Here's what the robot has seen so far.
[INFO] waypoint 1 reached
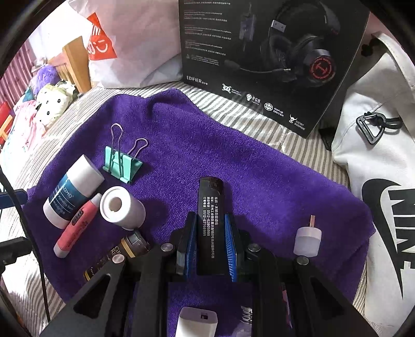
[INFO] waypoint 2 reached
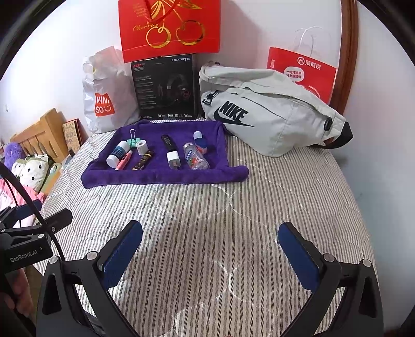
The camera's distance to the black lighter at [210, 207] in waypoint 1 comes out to 12.0 centimeters.
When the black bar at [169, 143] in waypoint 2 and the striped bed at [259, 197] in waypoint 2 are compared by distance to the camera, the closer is the striped bed.
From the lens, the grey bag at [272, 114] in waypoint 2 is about 32.1 centimeters away.
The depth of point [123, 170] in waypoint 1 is 13.4 centimeters.
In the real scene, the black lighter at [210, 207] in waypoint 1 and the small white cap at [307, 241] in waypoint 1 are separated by 8.3 centimeters, point to point.
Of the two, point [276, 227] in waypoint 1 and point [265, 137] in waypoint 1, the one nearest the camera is point [276, 227] in waypoint 1.
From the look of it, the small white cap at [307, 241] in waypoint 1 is 10.0 centimeters from the camera.
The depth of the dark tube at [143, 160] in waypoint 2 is 36.7 centimeters.
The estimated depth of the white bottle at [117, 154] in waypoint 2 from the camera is 35.6 centimeters.
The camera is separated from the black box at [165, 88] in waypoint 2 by 44.9 centimeters.
